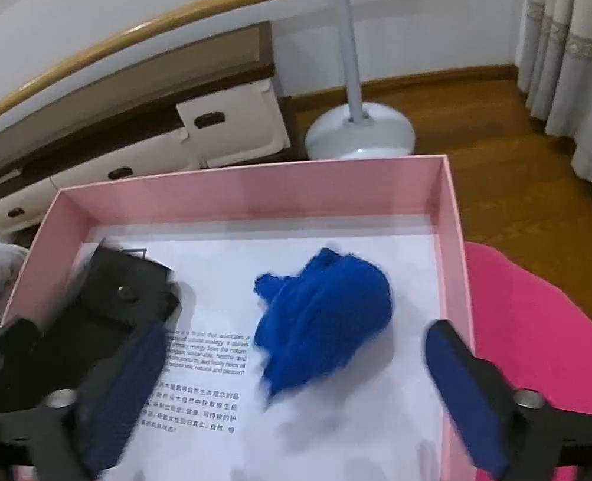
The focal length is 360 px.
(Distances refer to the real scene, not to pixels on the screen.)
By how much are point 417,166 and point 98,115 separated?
1.11 m

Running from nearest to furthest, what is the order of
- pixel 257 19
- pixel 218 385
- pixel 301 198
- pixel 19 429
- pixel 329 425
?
pixel 19 429
pixel 329 425
pixel 218 385
pixel 301 198
pixel 257 19

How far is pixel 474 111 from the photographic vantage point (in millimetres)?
1237

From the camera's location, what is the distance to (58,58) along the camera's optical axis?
103.1cm

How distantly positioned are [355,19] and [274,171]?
116.8cm

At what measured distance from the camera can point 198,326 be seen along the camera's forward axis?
21.2cm

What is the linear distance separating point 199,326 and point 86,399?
0.468 ft

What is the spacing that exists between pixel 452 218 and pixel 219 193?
0.14 metres

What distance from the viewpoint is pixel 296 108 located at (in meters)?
1.38

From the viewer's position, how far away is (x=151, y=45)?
1.09 meters

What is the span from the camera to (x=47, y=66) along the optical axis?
1.04 meters

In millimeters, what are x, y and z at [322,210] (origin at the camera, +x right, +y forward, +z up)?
(17, 229, 19)

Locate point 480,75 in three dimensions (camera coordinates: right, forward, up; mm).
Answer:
(781, 1290, 688)

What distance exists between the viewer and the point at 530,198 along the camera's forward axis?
0.98 metres

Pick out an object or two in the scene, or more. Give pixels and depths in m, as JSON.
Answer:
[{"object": "pink cardboard box", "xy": [451, 224], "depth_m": 0.173}, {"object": "blue knitted cloth", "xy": [327, 318], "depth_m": 0.154}, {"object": "round pink tabletop", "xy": [563, 348], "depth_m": 0.156}]

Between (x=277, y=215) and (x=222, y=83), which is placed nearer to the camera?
(x=277, y=215)

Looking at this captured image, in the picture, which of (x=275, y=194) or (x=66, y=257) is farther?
(x=66, y=257)

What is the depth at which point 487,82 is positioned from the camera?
4.344ft
